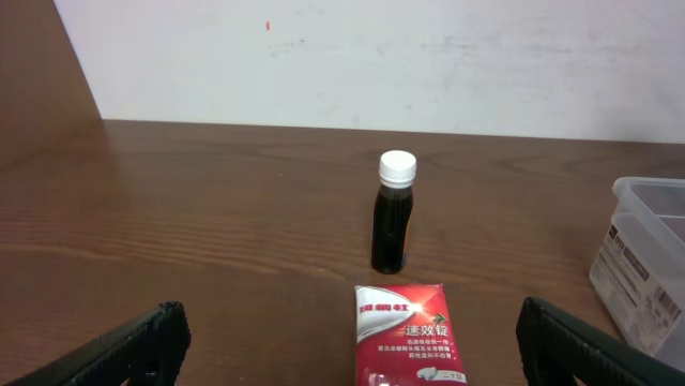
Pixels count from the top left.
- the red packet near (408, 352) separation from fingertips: 6.0 in.
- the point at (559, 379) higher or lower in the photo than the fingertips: Lower.
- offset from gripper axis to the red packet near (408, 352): Right 1.6 in, then down 4.7 in.
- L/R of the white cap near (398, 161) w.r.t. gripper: Right.
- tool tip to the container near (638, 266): 10.3 in.
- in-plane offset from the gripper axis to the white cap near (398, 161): Right 1.7 in, then down 1.1 in.
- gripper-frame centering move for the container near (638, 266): Right 8.3 in, then down 3.3 in.
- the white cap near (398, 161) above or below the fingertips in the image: Above.
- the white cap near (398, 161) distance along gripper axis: 7.6 in.
